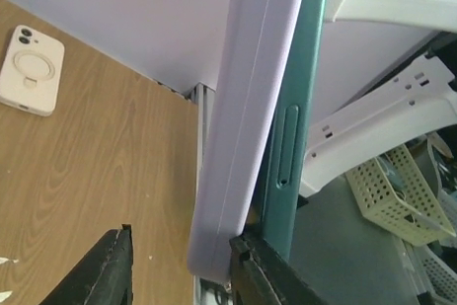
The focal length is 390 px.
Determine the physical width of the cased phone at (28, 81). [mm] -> Approximately 74 mm
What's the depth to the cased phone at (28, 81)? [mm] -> Approximately 506 mm
